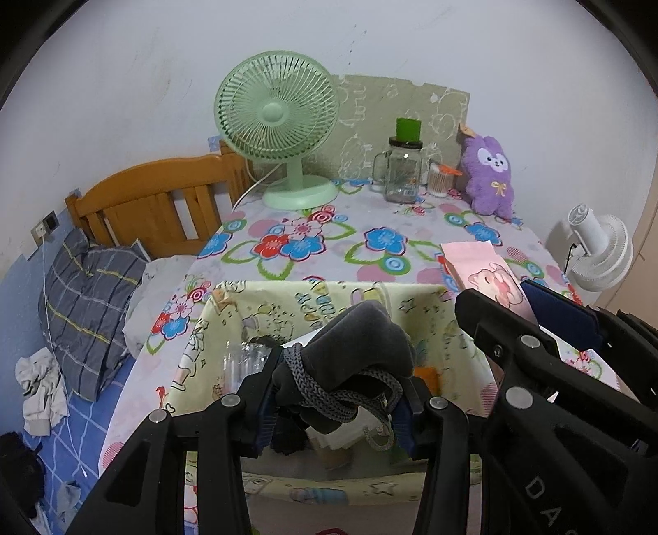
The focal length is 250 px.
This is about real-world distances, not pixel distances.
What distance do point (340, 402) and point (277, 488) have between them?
6.5cm

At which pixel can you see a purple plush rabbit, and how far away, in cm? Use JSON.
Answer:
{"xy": [490, 177], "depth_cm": 45.7}

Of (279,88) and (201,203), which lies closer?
(279,88)

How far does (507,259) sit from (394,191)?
270 millimetres

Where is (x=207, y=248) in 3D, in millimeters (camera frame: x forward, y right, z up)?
(414, -225, 71)

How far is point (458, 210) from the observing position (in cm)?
50.4

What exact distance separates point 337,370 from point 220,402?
1.63 inches

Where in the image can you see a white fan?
(596, 247)

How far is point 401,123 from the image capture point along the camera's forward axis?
41.1cm

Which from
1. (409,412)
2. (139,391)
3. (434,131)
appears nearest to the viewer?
(409,412)

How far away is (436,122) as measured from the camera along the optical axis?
0.491 m

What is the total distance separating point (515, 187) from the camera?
0.566 m

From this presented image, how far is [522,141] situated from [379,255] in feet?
1.928

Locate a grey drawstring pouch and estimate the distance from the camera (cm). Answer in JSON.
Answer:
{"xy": [358, 346], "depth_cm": 7.9}

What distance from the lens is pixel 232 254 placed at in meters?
0.395

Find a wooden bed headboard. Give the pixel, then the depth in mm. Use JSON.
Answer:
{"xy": [156, 198], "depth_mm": 634}

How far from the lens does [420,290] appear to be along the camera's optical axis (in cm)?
19.2

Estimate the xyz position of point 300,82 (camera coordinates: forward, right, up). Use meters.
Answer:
(0.297, -0.049, 0.321)

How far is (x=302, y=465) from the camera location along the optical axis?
0.173m

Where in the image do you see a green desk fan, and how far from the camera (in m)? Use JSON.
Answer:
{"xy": [280, 124], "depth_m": 0.340}

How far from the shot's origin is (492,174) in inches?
17.84

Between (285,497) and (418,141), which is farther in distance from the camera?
(418,141)

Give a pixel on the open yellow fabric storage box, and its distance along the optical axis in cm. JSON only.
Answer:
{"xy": [263, 296], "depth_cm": 20.1}
